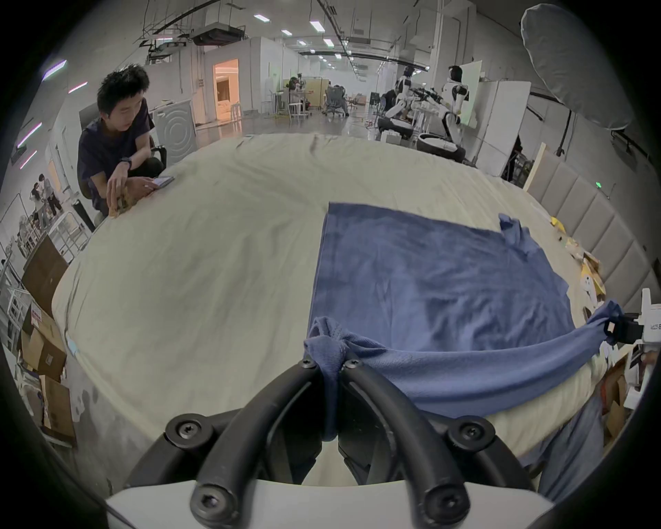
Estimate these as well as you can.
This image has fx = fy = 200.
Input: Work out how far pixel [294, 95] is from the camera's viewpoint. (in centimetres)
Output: About 408.9 cm.
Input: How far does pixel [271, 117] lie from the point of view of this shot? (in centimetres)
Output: About 434.5 cm.
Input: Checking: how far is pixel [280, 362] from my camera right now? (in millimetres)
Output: About 186 mm.
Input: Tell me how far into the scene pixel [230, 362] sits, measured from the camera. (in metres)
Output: About 0.178 m.
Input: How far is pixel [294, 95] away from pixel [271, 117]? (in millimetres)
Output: About 927 mm.
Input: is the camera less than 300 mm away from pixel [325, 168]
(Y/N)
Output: N.
